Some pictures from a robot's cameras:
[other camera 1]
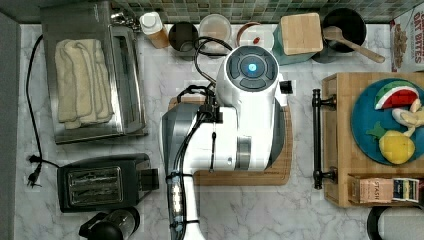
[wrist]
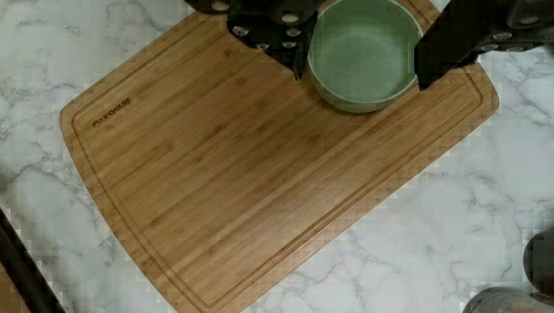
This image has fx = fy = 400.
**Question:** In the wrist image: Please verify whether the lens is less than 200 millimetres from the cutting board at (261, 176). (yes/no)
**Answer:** No

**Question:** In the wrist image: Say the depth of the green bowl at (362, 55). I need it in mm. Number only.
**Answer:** 441

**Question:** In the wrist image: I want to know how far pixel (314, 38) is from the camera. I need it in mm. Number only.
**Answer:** 426

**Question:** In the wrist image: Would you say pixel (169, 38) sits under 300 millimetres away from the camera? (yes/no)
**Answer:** No

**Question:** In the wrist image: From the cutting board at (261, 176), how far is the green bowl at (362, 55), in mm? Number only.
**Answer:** 172

